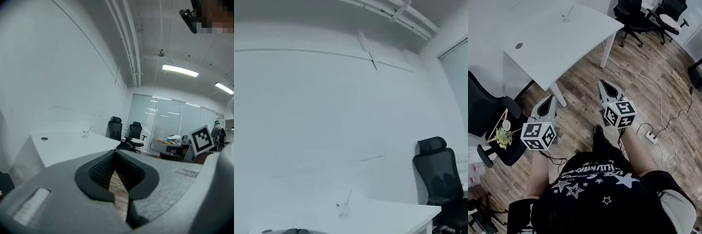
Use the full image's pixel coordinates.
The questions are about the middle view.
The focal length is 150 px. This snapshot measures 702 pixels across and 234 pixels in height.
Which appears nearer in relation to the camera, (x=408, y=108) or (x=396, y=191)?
(x=396, y=191)

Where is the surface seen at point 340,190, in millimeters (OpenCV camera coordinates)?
(-57, 541, 1008)

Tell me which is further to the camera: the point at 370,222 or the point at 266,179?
the point at 266,179

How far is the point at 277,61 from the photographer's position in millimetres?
1180

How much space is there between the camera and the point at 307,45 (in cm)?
144.7

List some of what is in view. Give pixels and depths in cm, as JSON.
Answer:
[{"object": "cup", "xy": [345, 204], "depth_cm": 73.4}]

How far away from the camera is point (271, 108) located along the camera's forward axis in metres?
0.980

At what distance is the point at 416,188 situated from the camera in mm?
1498

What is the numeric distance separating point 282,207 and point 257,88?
0.895 meters

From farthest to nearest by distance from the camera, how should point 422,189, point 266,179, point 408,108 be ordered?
point 408,108 > point 422,189 > point 266,179

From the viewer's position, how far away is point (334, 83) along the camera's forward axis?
1397mm

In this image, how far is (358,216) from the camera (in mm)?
710

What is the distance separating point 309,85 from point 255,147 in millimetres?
687

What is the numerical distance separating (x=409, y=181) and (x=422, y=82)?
161.5 centimetres

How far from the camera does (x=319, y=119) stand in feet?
3.791

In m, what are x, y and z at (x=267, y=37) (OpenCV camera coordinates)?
(-0.728, -0.818, 1.253)

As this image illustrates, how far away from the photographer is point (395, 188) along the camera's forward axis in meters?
1.324

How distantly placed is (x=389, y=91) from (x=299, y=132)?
1.205 metres
